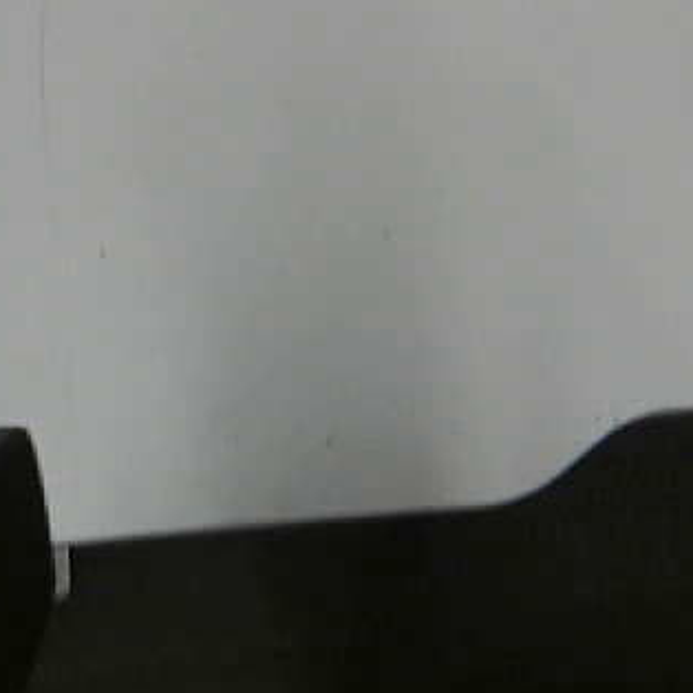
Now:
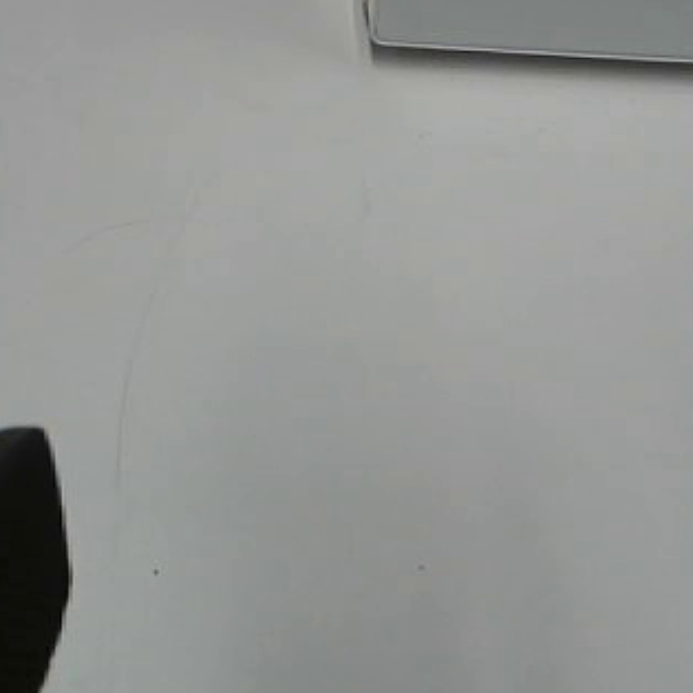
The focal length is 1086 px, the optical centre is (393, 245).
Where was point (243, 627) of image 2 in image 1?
[199, 305]
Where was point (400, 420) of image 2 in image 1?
[358, 67]
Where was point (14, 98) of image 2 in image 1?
out of view
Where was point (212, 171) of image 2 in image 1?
out of view
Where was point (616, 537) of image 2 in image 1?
[597, 188]
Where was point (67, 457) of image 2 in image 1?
out of view
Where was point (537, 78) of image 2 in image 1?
out of view
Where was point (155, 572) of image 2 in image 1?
[97, 251]
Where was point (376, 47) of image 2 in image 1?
out of view
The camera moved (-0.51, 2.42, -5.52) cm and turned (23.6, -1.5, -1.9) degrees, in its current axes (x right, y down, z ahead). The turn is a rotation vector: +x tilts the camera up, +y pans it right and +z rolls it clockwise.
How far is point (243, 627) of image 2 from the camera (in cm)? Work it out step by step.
Match in image 1: (199, 305)
Lens distortion: small
With the camera's turn undone = (199, 305) rotated by (-23.6, 1.5, 1.9) degrees = (198, 784)
Parallax in y = 784 − 627 = 157 px
Pixels from centre = 784 − 245 = 539 px
Depth = (focal length × move down − pixels from centre × move ahead) ÷ parallax = (1086 × 2.42 − 539 × (-5.52)) ÷ 157 = (2628.12 − (-2975.28)) ÷ 157 = 5603.4 ÷ 157 = 35.7 cm
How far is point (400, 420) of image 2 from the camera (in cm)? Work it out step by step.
Match in image 1: (358, 67)
Lens distortion: small
With the camera's turn undone = (358, 67) rotated by (-23.6, 1.5, 1.9) degrees = (385, 521)
Parallax in y = 521 − 420 = 101 px
Pixels from centre = 521 − 245 = 276 px
Depth = (focal length × move down − pixels from centre × move ahead) ÷ parallax = (1086 × 2.42 − 276 × (-5.52)) ÷ 101 = (2628.12 − (-1523.52)) ÷ 101 = 4151.64 ÷ 101 = 41.1 cm
